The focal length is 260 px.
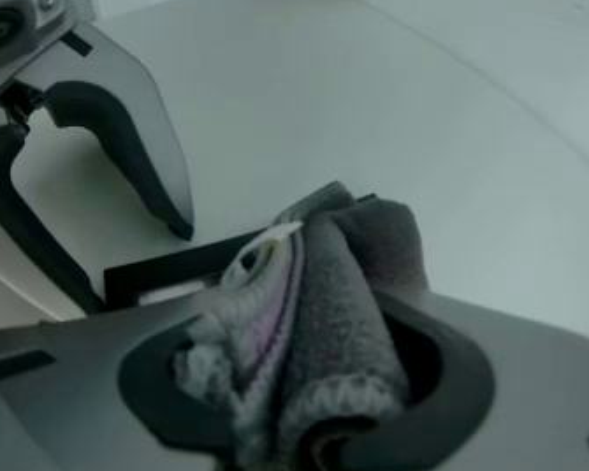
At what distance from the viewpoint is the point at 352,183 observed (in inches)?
6.77

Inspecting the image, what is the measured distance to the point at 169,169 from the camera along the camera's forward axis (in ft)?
0.401

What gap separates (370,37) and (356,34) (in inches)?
0.73

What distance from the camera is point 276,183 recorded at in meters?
0.166

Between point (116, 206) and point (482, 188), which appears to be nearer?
point (116, 206)

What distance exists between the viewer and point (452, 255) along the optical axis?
161mm

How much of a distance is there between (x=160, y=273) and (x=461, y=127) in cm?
26.4

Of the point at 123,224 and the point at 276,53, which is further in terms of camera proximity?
the point at 276,53

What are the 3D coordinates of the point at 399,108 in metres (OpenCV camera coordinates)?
(0.096, -0.110, 0.207)

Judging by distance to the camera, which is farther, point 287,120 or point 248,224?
point 287,120

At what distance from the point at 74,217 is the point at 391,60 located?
320 mm

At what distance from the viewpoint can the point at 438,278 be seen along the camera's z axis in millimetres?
155

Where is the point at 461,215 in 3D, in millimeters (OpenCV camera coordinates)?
(119, -9, 173)

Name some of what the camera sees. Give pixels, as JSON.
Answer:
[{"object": "bunched grey cloth", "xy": [319, 318]}]

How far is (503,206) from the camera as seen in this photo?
18.0cm

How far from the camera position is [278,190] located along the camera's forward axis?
16.4 cm

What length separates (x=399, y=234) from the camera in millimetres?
126

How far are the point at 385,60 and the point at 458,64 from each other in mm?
117
